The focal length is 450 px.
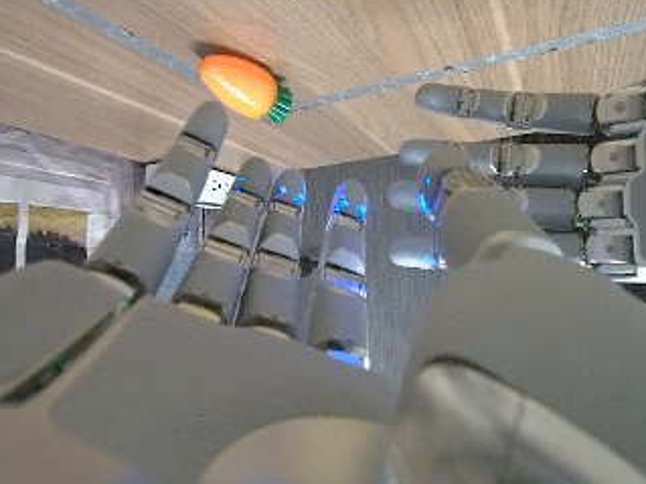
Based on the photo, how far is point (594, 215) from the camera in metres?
0.215

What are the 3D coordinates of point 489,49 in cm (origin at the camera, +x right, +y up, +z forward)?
(13.2, 14.2, 35.8)

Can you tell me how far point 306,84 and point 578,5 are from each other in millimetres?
218

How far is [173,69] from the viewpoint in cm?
38.0

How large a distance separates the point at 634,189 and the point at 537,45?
0.194 metres

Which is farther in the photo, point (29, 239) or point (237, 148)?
point (237, 148)

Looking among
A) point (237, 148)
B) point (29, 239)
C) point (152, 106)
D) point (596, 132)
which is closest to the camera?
point (596, 132)

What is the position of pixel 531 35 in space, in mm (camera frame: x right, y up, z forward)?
(157, 144, 339)

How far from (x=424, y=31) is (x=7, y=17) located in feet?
0.967

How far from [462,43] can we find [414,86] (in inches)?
3.14

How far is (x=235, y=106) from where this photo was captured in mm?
369

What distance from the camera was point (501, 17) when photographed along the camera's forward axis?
12.45 inches

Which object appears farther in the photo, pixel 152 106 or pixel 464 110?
pixel 152 106

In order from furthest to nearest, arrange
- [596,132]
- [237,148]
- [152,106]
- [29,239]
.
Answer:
[237,148]
[29,239]
[152,106]
[596,132]

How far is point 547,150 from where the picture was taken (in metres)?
0.227

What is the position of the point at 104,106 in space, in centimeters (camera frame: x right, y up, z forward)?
(-22.4, 12.9, 44.9)

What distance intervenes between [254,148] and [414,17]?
33.3cm

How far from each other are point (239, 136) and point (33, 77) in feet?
0.744

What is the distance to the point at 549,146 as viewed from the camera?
0.228 metres

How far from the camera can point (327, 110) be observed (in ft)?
1.558

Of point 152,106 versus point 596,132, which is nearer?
point 596,132

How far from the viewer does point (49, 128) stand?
50.8cm

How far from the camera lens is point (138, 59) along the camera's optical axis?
36.0cm
